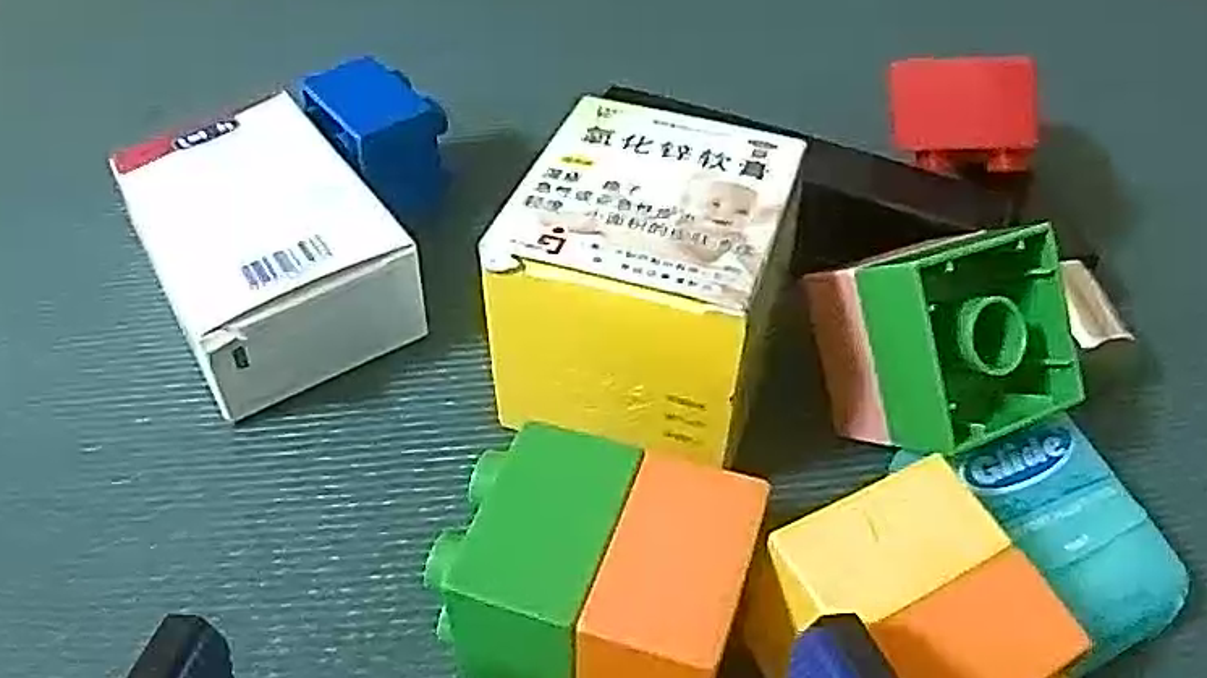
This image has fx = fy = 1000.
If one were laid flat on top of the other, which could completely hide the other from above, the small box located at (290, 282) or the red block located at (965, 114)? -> the small box
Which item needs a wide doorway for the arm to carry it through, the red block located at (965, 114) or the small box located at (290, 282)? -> the small box
